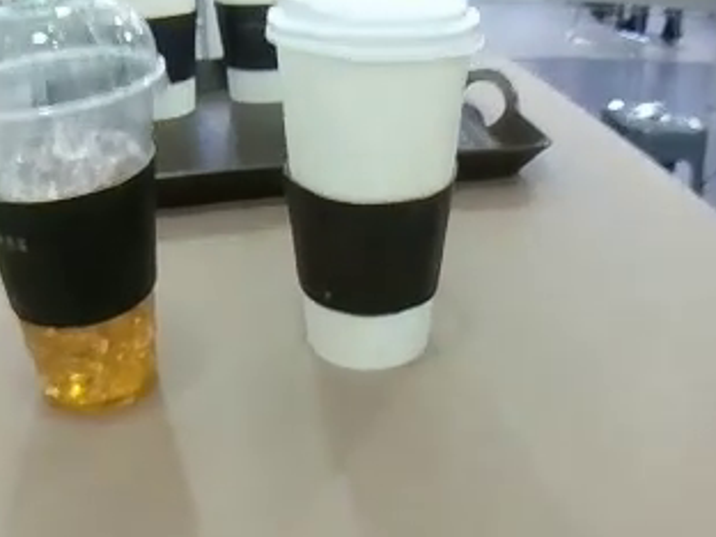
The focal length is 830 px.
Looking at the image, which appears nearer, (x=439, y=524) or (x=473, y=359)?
(x=439, y=524)

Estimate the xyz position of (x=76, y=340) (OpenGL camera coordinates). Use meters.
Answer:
(-0.117, -0.029, -0.331)

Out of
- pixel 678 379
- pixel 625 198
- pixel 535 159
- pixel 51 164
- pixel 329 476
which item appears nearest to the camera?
pixel 51 164

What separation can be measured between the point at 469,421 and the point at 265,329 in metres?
0.12

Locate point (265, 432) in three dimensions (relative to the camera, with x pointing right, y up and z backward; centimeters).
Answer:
(-4.0, -7.0, -34.9)

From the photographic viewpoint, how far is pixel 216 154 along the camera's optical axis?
24.25 inches

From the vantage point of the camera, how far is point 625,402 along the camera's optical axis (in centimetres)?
37.0

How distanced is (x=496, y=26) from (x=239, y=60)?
4710 millimetres

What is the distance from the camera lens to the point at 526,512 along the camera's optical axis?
30.9 centimetres

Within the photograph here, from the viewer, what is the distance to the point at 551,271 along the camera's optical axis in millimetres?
480

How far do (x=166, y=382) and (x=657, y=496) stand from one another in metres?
0.23

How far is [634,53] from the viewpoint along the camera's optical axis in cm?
485.9

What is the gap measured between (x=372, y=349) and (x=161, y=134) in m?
0.35

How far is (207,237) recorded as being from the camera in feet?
1.68

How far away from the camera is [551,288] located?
462 mm

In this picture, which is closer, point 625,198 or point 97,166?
point 97,166

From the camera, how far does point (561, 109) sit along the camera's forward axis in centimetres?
74.6

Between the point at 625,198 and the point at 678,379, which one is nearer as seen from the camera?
the point at 678,379

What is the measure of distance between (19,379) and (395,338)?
183 millimetres

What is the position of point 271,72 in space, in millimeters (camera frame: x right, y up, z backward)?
(-72, 170, -701)

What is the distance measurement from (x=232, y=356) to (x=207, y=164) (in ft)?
0.80

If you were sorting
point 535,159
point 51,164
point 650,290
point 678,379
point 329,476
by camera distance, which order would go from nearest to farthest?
point 51,164, point 329,476, point 678,379, point 650,290, point 535,159

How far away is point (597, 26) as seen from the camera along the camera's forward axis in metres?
5.28
